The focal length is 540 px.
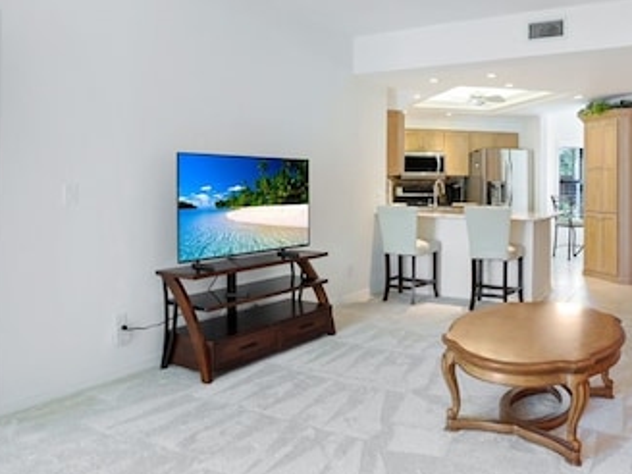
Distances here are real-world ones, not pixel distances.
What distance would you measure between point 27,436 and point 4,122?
4.99ft

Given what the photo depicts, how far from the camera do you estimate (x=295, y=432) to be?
2673 millimetres

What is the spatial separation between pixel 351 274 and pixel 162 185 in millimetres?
2327

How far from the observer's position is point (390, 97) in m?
6.17

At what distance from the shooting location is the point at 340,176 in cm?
519

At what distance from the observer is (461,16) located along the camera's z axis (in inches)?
170

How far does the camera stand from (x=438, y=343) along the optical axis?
398 centimetres

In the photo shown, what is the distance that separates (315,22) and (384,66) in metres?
0.81

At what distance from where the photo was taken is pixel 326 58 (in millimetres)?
4937

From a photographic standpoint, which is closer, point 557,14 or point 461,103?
point 557,14

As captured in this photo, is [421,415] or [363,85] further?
[363,85]

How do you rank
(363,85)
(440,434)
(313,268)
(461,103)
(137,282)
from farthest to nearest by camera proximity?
1. (461,103)
2. (363,85)
3. (313,268)
4. (137,282)
5. (440,434)

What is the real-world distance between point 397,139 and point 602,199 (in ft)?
8.77

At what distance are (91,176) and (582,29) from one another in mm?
3658

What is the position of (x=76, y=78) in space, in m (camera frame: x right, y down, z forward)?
(-1.33, -0.91, 3.12)

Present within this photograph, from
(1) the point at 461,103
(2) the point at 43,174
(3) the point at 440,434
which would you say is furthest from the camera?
(1) the point at 461,103

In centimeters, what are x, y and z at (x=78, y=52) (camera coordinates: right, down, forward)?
(-133, -105, 312)

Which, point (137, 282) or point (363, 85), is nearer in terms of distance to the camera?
point (137, 282)

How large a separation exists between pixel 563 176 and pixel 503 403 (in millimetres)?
7631

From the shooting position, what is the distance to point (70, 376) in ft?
10.6

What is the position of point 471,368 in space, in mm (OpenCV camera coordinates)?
(700, 581, 2394)

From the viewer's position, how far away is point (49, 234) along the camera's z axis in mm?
3089

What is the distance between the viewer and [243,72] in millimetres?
4139
